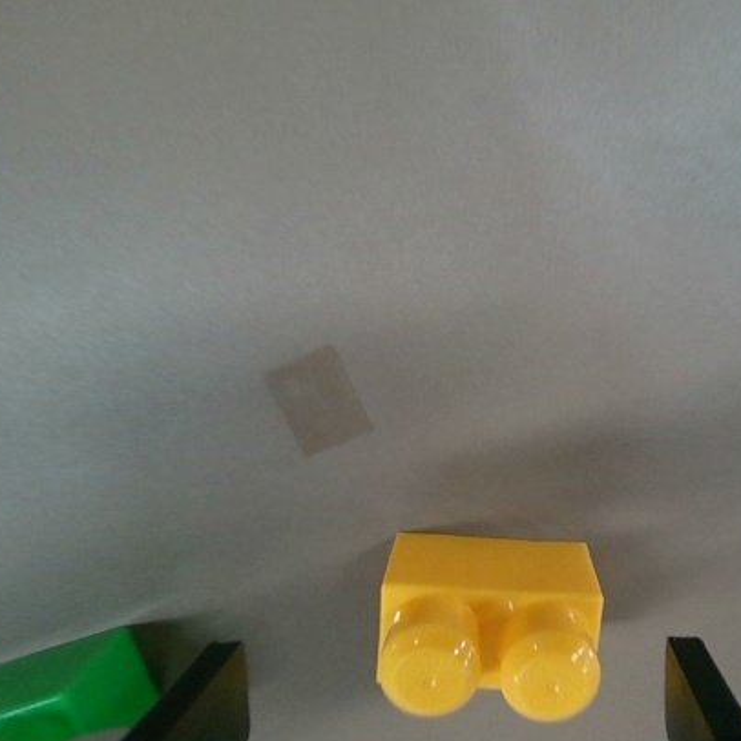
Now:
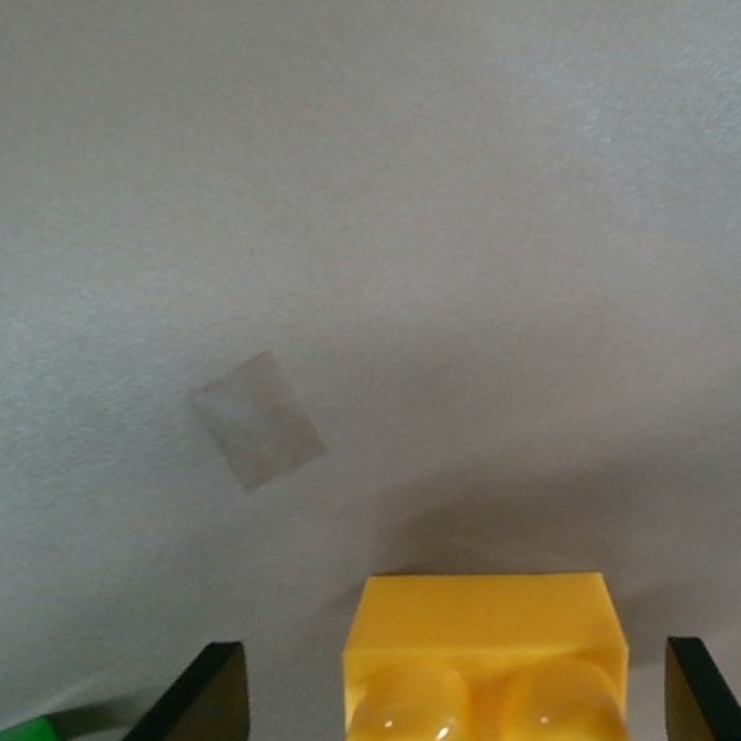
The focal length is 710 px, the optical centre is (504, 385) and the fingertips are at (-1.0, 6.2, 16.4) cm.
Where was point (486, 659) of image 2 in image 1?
[491, 599]
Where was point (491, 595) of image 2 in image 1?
[497, 553]
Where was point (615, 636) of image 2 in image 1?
[595, 589]
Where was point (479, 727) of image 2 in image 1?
[484, 650]
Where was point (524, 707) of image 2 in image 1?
[520, 636]
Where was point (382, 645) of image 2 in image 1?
[410, 583]
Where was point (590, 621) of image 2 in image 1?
[575, 577]
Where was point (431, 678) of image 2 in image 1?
[448, 609]
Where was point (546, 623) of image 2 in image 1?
[540, 576]
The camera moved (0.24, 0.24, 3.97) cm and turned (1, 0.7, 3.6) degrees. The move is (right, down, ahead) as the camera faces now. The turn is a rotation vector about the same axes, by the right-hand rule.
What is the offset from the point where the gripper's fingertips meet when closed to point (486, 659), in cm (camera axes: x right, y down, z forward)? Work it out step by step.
Match in image 1: (491, 599)
Lens distortion: small
Without the rotation = (491, 599) rotated by (-1, -0.7, -3.6) degrees = (496, 613)
Parallax in y = 613 - 659 = -46 px
Pixels from centre = 613 - 385 = 228 px
Depth = (focal length * move down - pixels from centre * move ahead) / parallax = (710 * 0.24 - 228 * 3.97) / (-46) = (170.4 - 905.16) / (-46) = -734.76 / (-46) = 16.0 cm
Right of the camera = (x - centre x) * depth / focal length = (486 - 504) * 16.0 / 710 = -0.4 cm
Down from the camera = (y - centre y) * depth / focal length = (659 - 385) * 16.0 / 710 = 6.2 cm
Offset = (right, down, depth) - fingertips = (-0.4, 6.2, 16.0) - (-1.0, 6.2, 16.4) = (0.6, 0.0, -0.4) cm
Would the fingertips close on that exact spot? yes
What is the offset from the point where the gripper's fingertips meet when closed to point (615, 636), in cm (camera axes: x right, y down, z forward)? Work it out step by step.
Match in image 1: (595, 589)
Lens distortion: small
Without the rotation = (595, 589) rotated by (-1, -0.7, -3.6) degrees = (600, 596)
Parallax in y = 596 - 636 = -40 px
Pixels from centre = 596 - 385 = 211 px
Depth = (focal length * move down - pixels from centre * move ahead) / parallax = (710 * 0.24 - 211 * 3.97) / (-40) = (170.4 - 837.67) / (-40) = -667.27 / (-40) = 16.7 cm
Right of the camera = (x - centre x) * depth / focal length = (615 - 504) * 16.7 / 710 = 2.6 cm
Down from the camera = (y - centre y) * depth / focal length = (636 - 385) * 16.7 / 710 = 5.9 cm
Offset = (right, down, depth) - fingertips = (2.6, 5.9, 16.7) - (-1.0, 6.2, 16.4) = (3.6, -0.3, 0.3) cm
Would the fingertips close on that exact spot? maybe
